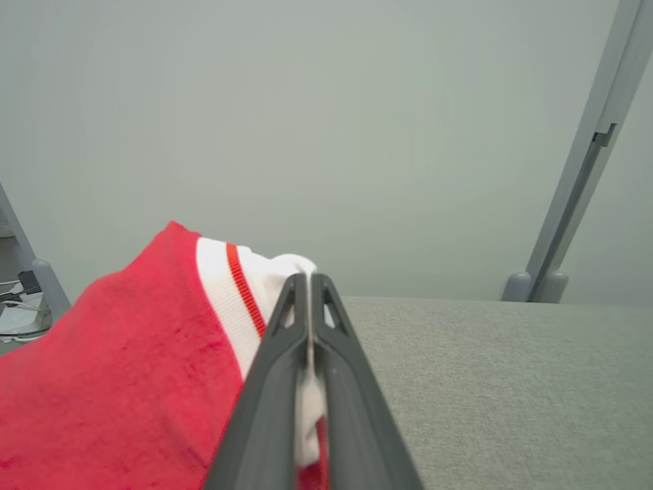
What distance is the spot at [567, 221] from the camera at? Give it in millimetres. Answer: 579 millimetres
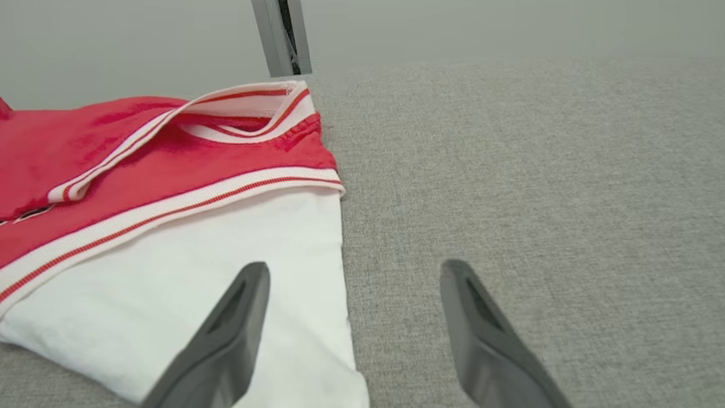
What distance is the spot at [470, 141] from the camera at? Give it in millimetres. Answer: 246 millimetres
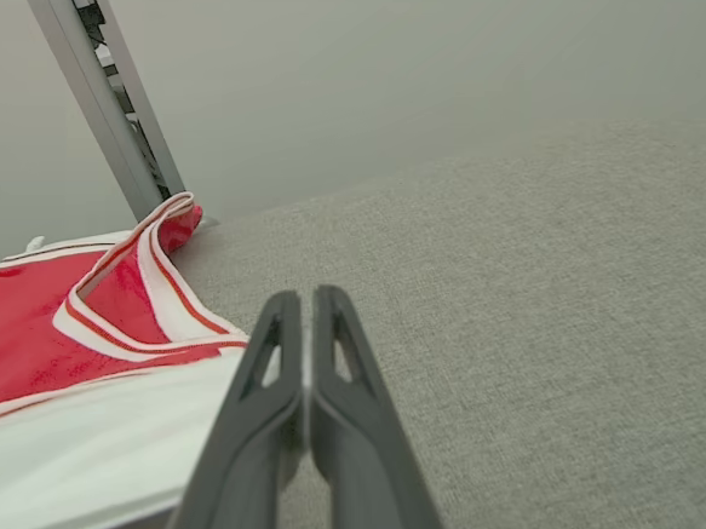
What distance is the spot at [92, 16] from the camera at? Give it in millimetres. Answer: 558 millimetres
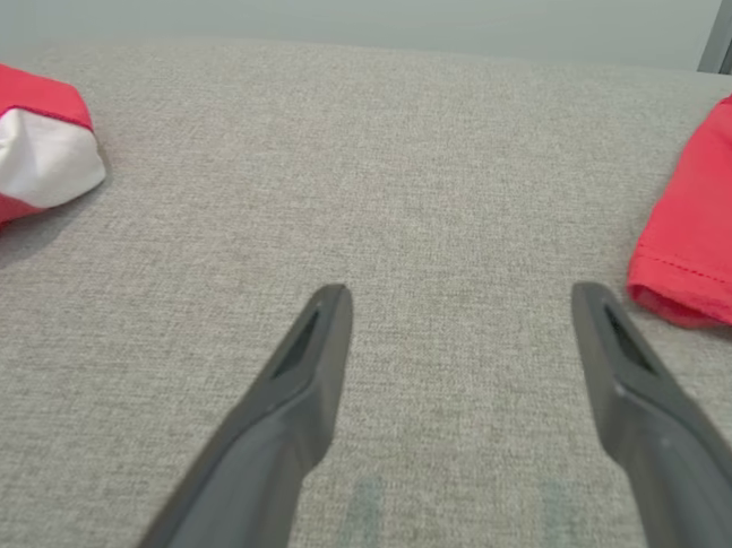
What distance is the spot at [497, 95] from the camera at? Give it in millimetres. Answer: 309 millimetres
